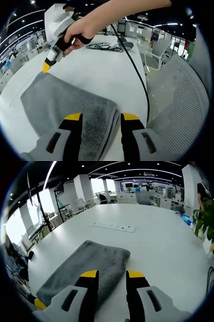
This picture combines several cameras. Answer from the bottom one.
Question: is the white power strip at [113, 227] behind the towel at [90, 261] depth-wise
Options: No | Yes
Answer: Yes

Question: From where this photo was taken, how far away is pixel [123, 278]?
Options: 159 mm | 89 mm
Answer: 159 mm

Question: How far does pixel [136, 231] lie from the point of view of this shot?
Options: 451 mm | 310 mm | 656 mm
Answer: 310 mm

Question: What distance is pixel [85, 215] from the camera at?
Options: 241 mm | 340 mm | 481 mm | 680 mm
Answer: 680 mm

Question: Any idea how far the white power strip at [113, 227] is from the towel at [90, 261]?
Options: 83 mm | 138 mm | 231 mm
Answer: 231 mm

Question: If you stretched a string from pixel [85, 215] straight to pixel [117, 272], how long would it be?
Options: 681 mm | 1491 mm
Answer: 681 mm

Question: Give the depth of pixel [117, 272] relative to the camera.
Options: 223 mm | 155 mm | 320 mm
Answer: 155 mm

